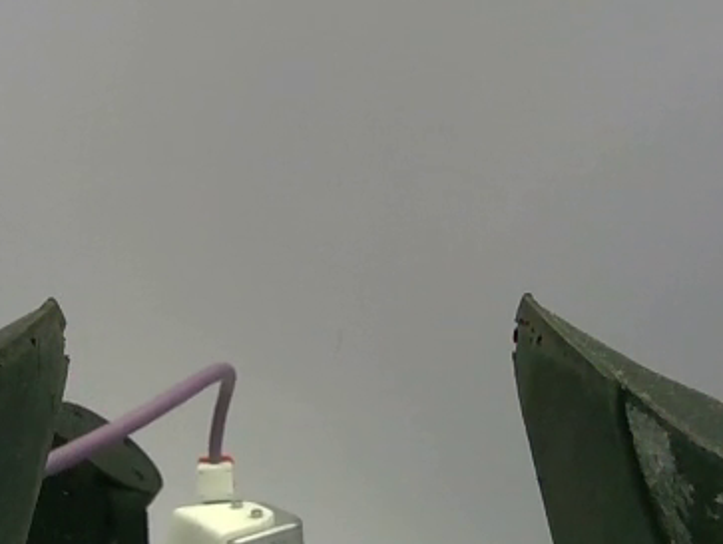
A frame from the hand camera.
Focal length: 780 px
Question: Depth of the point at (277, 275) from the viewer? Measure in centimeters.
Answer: 79 centimeters

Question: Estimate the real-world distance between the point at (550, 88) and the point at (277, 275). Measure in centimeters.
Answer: 32 centimeters

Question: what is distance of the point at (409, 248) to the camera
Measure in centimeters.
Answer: 76 centimeters

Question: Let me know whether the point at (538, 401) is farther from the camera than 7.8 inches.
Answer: nope

